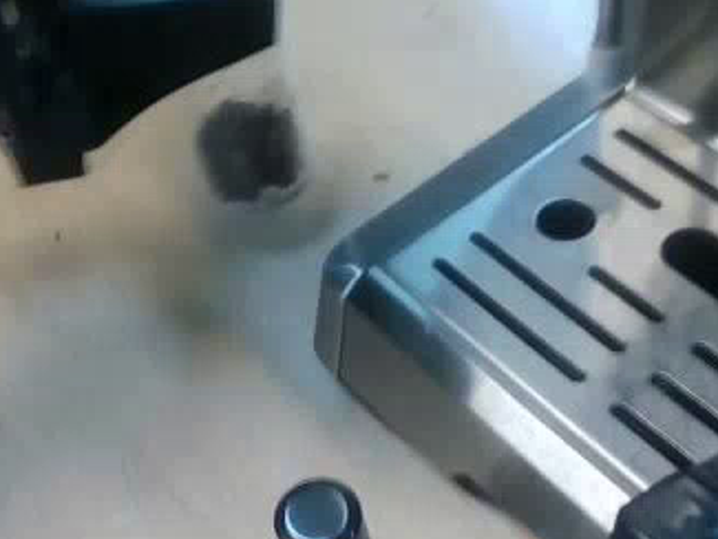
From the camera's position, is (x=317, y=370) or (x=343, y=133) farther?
(x=343, y=133)

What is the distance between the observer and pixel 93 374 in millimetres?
500

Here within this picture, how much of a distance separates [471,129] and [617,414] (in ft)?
0.636

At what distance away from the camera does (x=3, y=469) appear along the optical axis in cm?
47.7

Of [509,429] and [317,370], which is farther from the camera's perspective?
[317,370]

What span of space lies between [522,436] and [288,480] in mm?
98

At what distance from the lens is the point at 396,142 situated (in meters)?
0.556

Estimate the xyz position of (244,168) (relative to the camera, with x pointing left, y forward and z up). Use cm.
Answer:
(4.2, 49.3, 3.7)

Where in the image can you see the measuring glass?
(241, 96)

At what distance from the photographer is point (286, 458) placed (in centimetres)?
46.3

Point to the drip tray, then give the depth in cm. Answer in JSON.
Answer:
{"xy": [582, 294], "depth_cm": 41.8}

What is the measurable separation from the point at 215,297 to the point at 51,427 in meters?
0.080

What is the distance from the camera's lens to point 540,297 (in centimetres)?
42.1

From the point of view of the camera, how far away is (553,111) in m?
0.477

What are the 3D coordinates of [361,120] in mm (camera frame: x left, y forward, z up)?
(-1, 568, 62)

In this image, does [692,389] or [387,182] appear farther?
[387,182]

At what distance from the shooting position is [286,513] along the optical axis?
1.203 feet

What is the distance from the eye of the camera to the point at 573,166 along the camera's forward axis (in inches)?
17.87

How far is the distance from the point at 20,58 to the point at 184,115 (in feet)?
0.678
